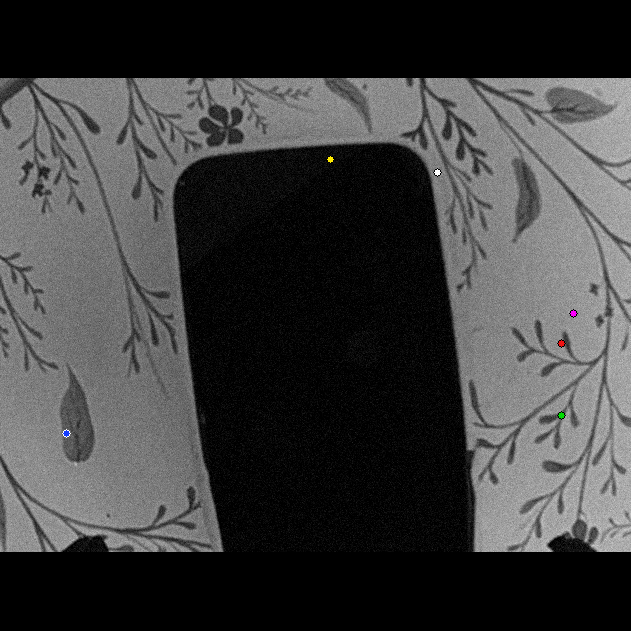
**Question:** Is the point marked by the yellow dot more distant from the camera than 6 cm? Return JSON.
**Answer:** {"result": true}

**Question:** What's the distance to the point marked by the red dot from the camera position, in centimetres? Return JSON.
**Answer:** {"result_cm": 15.5}

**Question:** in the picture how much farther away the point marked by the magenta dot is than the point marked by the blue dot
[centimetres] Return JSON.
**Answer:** {"result_cm": 2.1}

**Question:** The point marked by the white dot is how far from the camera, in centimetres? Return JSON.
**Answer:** {"result_cm": 15.2}

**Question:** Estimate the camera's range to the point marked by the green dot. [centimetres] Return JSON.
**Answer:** {"result_cm": 15.4}

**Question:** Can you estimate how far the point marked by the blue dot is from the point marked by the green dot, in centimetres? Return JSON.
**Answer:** {"result_cm": 15.2}

